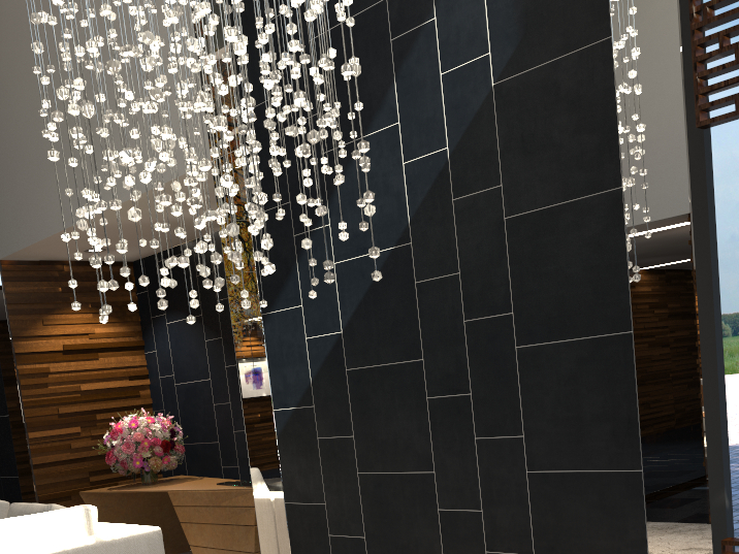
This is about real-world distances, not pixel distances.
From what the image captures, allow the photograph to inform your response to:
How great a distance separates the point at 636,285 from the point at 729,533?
1027 millimetres

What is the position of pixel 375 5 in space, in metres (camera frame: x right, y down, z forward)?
(0.02, -1.23, 4.65)

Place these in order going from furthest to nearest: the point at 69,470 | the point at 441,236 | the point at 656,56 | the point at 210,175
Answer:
the point at 69,470, the point at 210,175, the point at 441,236, the point at 656,56

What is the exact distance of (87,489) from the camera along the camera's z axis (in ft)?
26.0

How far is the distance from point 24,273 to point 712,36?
6277mm

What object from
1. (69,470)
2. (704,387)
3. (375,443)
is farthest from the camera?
(69,470)

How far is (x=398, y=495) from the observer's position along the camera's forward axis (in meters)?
4.50

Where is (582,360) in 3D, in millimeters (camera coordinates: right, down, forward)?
(892, 346, 3776)

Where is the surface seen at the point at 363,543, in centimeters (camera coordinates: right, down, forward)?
(-3, 142, 468)

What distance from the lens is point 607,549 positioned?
144 inches

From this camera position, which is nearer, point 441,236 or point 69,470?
point 441,236

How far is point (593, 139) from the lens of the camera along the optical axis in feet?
12.4

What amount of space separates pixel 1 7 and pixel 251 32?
10.4 feet

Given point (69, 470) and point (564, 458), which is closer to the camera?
point (564, 458)

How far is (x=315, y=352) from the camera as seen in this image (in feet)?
16.3

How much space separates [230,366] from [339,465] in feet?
9.96

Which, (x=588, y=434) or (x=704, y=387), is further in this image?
(x=588, y=434)

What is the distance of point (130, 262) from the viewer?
872 cm

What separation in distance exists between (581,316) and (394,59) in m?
1.58

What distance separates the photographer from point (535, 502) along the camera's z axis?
3.91 meters

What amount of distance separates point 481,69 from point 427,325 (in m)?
1.13

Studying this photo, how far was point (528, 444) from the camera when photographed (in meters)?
3.95

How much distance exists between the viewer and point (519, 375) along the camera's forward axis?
3996mm
